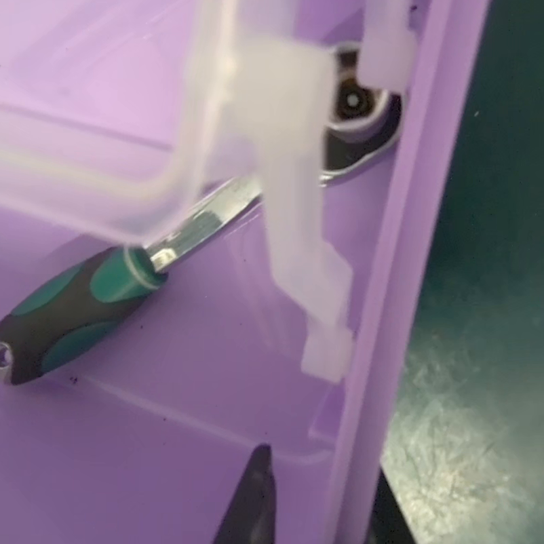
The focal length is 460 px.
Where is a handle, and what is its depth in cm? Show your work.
Location: (81, 305)
Edges: (48, 280), (96, 343)
Span in pixels = √((96 − 48)² + (343 − 280)²) = 79 px
Real span ≈ 2.3 cm
Distance = focal length × real span ÷ span in pixels = 460 × 2.3 ÷ 79 = 13.4 cm
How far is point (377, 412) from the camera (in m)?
0.07
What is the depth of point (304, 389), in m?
0.14
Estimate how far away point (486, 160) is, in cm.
12.7
